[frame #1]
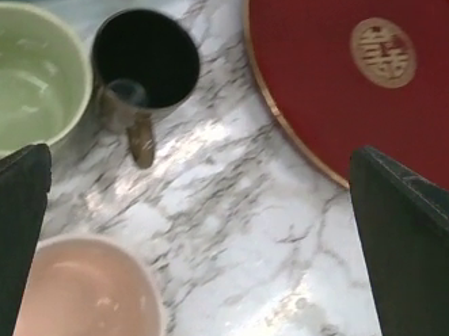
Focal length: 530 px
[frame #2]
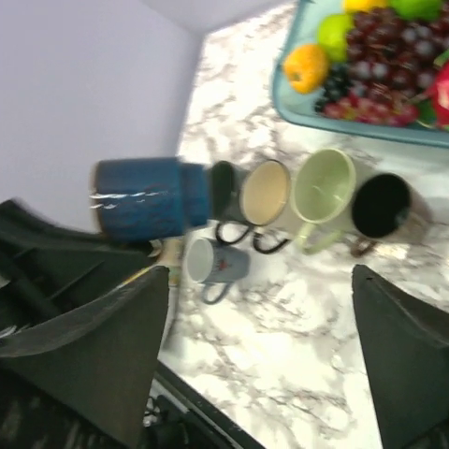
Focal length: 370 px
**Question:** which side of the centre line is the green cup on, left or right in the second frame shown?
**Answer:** right

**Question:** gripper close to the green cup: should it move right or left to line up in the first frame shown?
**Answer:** left

